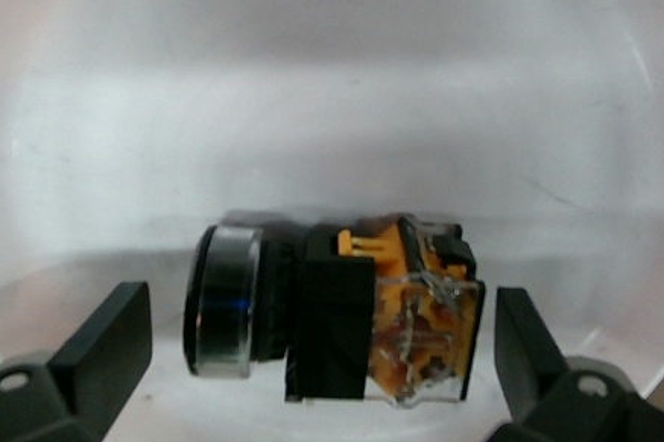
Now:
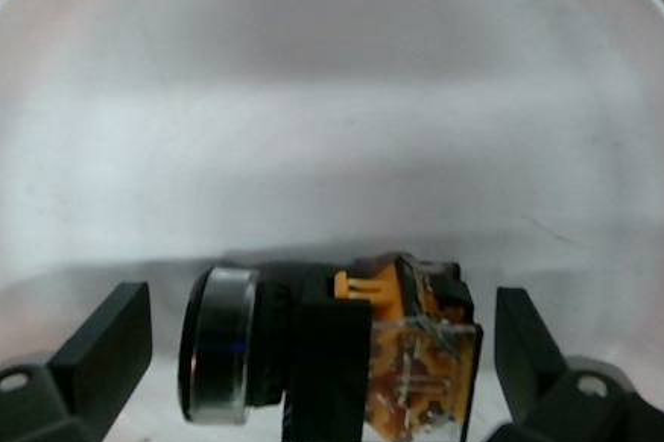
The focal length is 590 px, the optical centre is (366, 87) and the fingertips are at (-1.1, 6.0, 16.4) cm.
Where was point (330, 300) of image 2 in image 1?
[334, 257]
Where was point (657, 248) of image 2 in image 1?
[655, 214]
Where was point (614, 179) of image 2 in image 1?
[615, 145]
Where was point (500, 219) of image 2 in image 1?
[501, 183]
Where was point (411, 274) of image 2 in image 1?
[413, 234]
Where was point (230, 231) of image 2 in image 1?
[236, 197]
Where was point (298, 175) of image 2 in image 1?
[303, 143]
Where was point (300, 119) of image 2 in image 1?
[305, 84]
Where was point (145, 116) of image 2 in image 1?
[151, 78]
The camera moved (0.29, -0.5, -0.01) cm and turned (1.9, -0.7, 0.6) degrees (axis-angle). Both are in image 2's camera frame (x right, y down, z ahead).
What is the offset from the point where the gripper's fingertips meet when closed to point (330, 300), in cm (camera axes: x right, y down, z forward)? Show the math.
In image 1: (334, 257)
Lens distortion: small
Without the rotation = (334, 257) rotated by (-1.9, 0.7, -0.6) degrees = (343, 279)
Shift in y = 279 - 300 = -21 px
Pixels from centre = 279 - 87 = 192 px
Depth = (focal length * move down - pixels from centre * move ahead) / shift = (590 * (-0.5) - 192 * (-0.01)) / (-21) = (-295 - (-1.92)) / (-21) = -293.08 / (-21) = 14.0 cm
Right of the camera = (x - centre x) * depth / focal length = (330 - 366) * 14.0 / 590 = -0.9 cm
Down from the camera = (y - centre y) * depth / focal length = (300 - 87) * 14.0 / 590 = 5.1 cm
Offset = (right, down, depth) - fingertips = (-0.9, 5.1, 14.0) - (-1.1, 6.0, 16.4) = (0.2, -0.9, -2.4) cm
If I closed now, would that point be between the fingertips? maybe
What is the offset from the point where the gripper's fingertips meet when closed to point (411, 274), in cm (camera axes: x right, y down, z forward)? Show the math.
In image 1: (413, 234)
Lens distortion: small
Without the rotation = (413, 234) rotated by (-1.9, 0.7, -0.6) degrees = (422, 255)
Shift in y = 255 - 274 = -19 px
Pixels from centre = 255 - 87 = 168 px
Depth = (focal length * move down - pixels from centre * move ahead) / shift = (590 * (-0.5) - 168 * (-0.01)) / (-19) = (-295 - (-1.68)) / (-19) = -293.32 / (-19) = 15.4 cm
Right of the camera = (x - centre x) * depth / focal length = (411 - 366) * 15.4 / 590 = 1.2 cm
Down from the camera = (y - centre y) * depth / focal length = (274 - 87) * 15.4 / 590 = 4.9 cm
Offset = (right, down, depth) - fingertips = (1.2, 4.9, 15.4) - (-1.1, 6.0, 16.4) = (2.3, -1.1, -1.0) cm
If I closed now, would that point be between the fingertips? maybe
